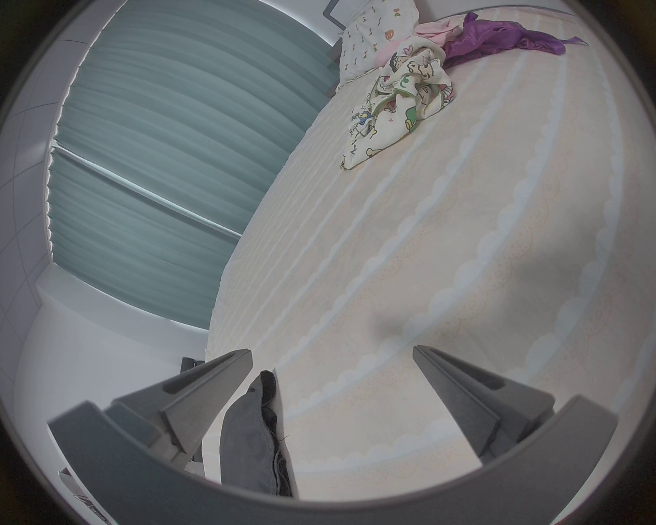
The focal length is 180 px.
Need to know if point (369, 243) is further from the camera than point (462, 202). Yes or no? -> Yes.
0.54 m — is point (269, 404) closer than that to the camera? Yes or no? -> Yes.
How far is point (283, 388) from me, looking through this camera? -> 0.224 m.
